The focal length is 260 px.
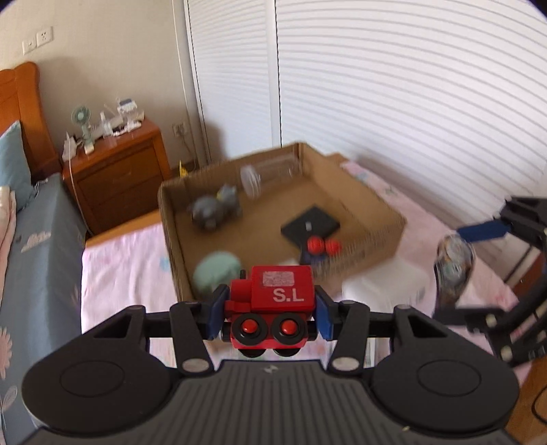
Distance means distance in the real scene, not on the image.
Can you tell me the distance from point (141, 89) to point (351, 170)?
1.243 meters

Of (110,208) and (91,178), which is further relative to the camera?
(110,208)

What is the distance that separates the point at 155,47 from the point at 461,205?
1.495m

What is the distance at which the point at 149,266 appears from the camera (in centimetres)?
33.5

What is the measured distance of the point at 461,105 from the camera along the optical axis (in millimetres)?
334

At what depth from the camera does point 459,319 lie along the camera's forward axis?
0.127 meters

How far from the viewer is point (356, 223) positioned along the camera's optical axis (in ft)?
1.141

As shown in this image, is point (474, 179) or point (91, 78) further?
point (91, 78)

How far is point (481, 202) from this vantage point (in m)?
0.386

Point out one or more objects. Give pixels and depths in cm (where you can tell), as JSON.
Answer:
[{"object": "red toy locomotive", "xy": [272, 305], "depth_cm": 12.7}, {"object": "clear plastic jar", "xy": [270, 175]}, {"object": "mint green round dish", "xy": [216, 272], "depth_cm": 27.4}]

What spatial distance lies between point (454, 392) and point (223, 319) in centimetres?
11.1

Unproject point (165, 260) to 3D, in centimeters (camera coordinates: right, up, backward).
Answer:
(-15.2, -4.4, -34.3)

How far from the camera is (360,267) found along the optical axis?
263mm

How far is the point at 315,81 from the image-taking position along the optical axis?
594 mm

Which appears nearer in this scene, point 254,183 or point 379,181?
point 254,183

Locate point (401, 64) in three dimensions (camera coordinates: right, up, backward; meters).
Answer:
(0.265, 0.338, -0.387)

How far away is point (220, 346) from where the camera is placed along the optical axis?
23.3 cm

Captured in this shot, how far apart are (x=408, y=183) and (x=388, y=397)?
586 millimetres
